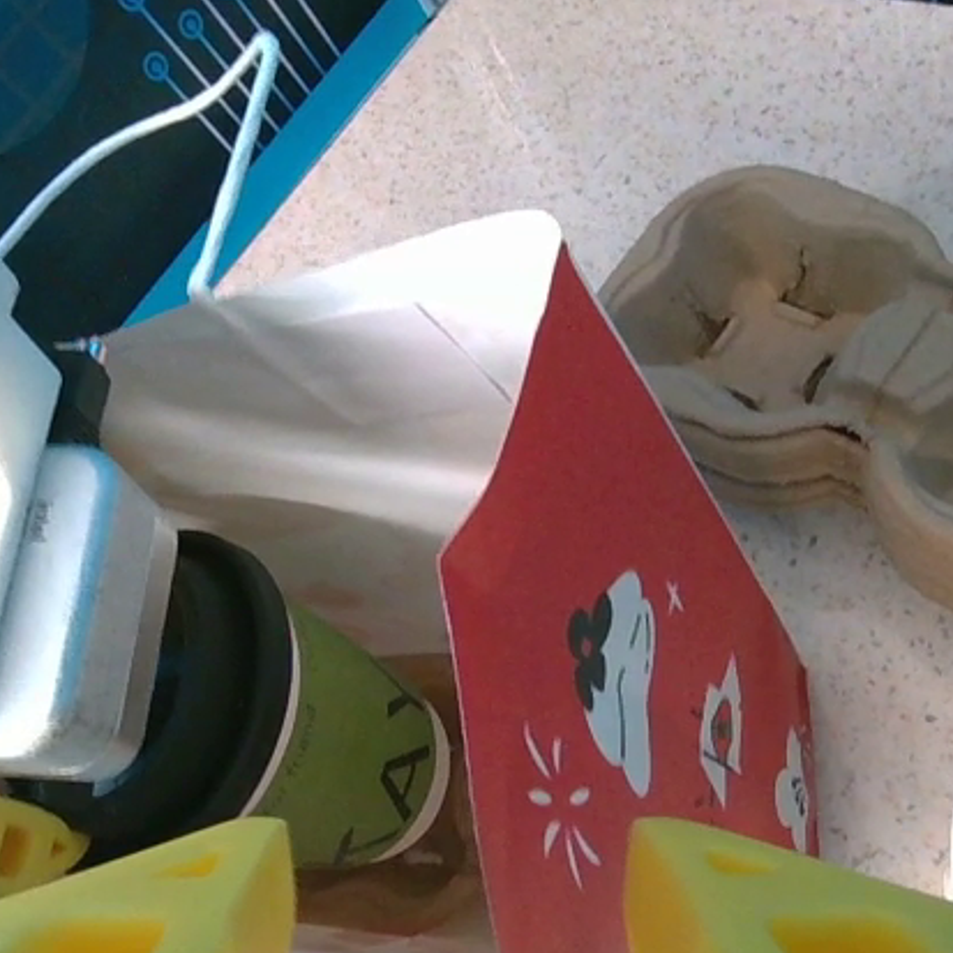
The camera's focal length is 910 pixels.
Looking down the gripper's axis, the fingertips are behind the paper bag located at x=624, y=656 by 2.6 inches.
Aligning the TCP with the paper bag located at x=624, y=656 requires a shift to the right.
